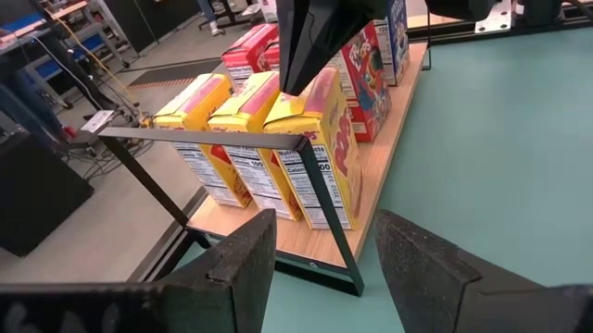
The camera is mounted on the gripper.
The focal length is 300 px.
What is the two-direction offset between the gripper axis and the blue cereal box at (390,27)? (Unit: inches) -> 3.8 in right; 3.7 in up
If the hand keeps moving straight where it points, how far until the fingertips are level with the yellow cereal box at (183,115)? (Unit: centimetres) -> 15.6 cm
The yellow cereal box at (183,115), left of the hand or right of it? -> Left
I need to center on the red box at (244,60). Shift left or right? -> Left
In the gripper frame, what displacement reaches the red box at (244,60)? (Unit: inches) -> 2.9 in left; 2.2 in up; 10.2 in forward
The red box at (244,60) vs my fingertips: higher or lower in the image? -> Higher
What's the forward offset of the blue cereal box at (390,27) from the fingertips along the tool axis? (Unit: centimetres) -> 29.5 cm
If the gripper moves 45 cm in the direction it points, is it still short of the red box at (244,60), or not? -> No
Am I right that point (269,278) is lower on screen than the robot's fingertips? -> Yes
